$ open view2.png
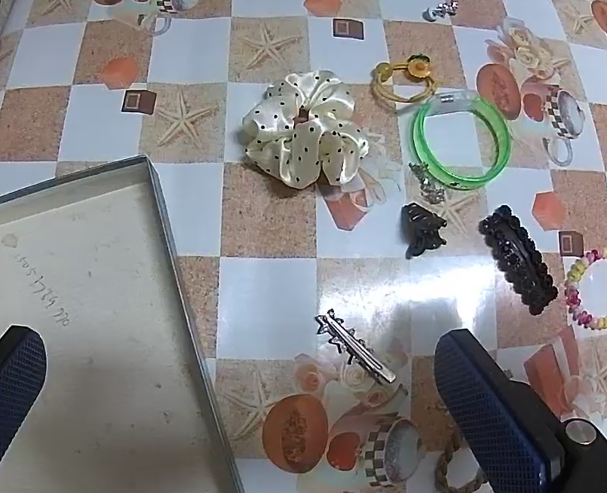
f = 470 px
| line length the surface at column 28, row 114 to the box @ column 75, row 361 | 20 centimeters |
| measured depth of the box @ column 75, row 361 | 27 centimeters |
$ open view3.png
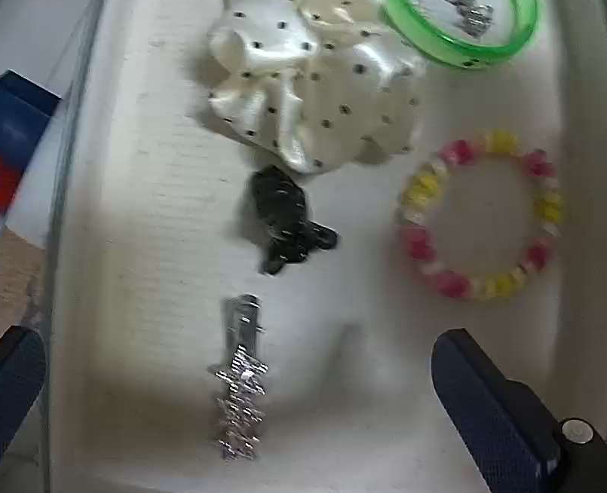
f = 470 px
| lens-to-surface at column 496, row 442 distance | 8 centimeters |
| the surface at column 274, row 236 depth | 15 centimeters |
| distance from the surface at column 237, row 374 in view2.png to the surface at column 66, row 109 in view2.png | 23 centimeters |
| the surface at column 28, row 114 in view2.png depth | 31 centimeters |
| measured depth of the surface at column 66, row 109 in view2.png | 31 centimeters |
